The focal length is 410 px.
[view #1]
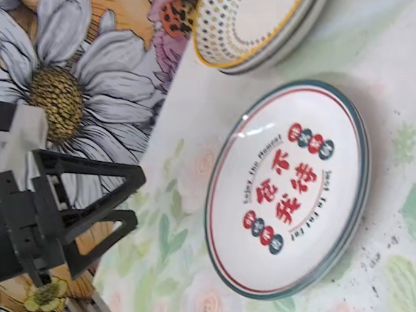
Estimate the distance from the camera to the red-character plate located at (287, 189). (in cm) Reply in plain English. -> The red-character plate located at (287, 189) is at a depth of 38.6 centimeters.
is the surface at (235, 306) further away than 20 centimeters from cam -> yes
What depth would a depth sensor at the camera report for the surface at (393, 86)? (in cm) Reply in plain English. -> Looking through the camera, the surface at (393, 86) is about 34.2 centimeters away.
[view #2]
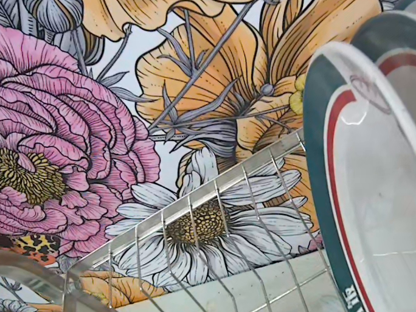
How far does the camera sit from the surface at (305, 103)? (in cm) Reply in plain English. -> Looking through the camera, the surface at (305, 103) is about 21.5 centimeters away.
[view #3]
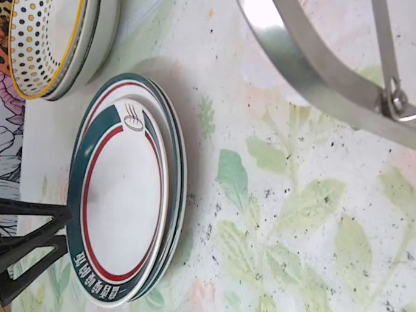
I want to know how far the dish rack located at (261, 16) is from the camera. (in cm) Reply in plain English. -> The dish rack located at (261, 16) has a depth from the camera of 11.8 centimeters.
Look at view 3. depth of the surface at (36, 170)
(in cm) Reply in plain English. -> The distance from the camera to the surface at (36, 170) comes out to 65.8 centimeters.
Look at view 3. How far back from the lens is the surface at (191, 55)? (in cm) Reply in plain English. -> The range from the camera to the surface at (191, 55) is 38.6 centimeters.
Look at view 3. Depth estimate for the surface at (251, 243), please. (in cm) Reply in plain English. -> The distance from the camera to the surface at (251, 243) is 30.2 centimeters.
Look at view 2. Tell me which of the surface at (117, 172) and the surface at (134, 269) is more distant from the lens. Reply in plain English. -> Checking the surface at (117, 172) against the surface at (134, 269), the farther from the camera turns out to be the surface at (134, 269).
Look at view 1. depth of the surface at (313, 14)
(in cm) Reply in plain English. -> Seen from the camera, the surface at (313, 14) lies at a depth of 41.9 centimeters.
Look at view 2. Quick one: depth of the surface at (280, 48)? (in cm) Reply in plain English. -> The surface at (280, 48) is at a depth of 42.4 centimeters.
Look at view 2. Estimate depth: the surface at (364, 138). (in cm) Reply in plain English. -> Relative to the camera, the surface at (364, 138) sits at a depth of 18.5 centimeters.
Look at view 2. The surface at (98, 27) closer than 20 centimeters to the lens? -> no
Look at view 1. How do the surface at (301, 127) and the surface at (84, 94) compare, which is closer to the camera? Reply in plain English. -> Looking at the surface at (301, 127) and the surface at (84, 94), what sits nearer the lens is the surface at (301, 127).
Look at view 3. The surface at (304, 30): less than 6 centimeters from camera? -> no
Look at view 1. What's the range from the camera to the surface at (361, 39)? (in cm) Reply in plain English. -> The z-distance from the camera to the surface at (361, 39) is 39.3 centimeters.
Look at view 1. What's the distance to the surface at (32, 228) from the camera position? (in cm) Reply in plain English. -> Seen from the camera, the surface at (32, 228) lies at a depth of 31.7 centimeters.
